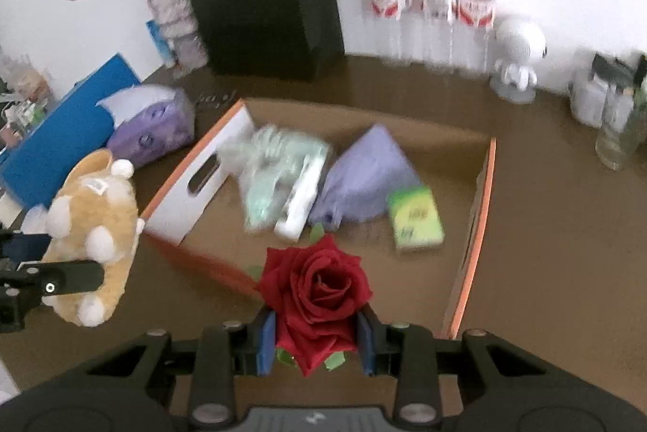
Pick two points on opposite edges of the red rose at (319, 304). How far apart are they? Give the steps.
Real span ~ 4.4 cm
Edges: (299, 247), (336, 352)
Span in pixels = sqrt((336 - 299)**2 + (352 - 247)**2) = 111 px
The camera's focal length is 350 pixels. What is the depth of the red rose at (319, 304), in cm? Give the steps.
Distance = focal length * real span / span in pixels = 350 * 4.4 / 111 = 13.9 cm
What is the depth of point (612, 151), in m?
0.362
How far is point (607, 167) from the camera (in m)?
0.379
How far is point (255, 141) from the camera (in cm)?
43.2
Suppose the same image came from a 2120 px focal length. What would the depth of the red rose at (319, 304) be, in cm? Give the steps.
Distance = focal length * real span / span in pixels = 2120 * 4.4 / 111 = 84.0 cm
